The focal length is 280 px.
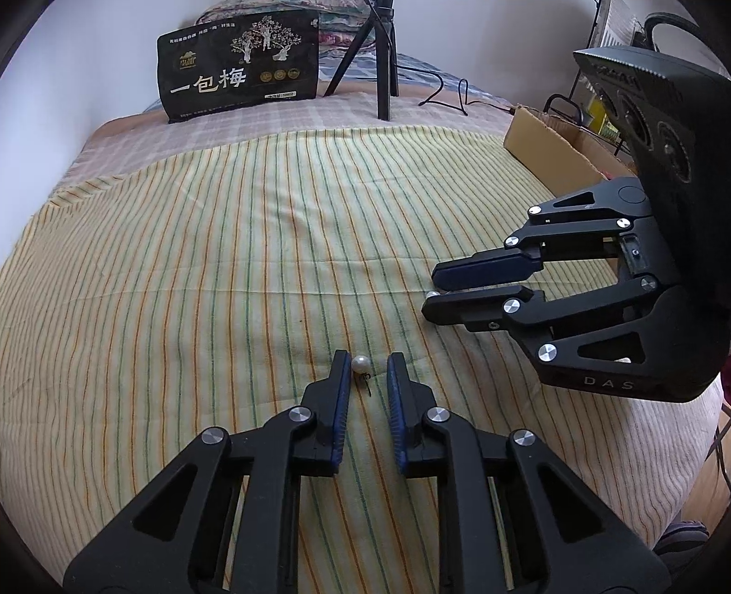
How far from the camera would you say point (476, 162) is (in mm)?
256

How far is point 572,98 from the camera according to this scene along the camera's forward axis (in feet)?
3.982

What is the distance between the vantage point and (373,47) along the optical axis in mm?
785

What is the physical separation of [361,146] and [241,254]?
165 mm

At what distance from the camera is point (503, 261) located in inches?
4.97

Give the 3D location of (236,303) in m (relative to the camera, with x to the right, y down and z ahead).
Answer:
(-0.065, 0.003, 0.132)

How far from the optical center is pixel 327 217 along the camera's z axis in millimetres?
176

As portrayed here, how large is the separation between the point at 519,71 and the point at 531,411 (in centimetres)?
222.8

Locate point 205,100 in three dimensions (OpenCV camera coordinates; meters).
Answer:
(-0.224, -0.271, 0.275)

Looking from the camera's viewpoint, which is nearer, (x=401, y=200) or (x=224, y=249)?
(x=224, y=249)

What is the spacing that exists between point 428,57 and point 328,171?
1685mm

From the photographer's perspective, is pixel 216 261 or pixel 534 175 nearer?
pixel 216 261

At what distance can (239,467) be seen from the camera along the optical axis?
0.203ft

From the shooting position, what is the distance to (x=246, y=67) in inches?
10.51

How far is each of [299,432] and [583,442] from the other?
0.490ft

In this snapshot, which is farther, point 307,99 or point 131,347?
point 307,99

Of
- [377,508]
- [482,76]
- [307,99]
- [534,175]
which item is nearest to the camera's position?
[377,508]

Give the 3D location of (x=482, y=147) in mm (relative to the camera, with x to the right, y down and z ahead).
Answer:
(139, -176, 281)

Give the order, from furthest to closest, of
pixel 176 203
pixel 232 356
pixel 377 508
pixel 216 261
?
pixel 176 203
pixel 216 261
pixel 232 356
pixel 377 508

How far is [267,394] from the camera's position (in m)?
0.110

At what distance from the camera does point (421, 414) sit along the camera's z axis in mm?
81

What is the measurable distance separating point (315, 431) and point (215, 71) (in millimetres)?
432

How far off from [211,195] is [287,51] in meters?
0.281
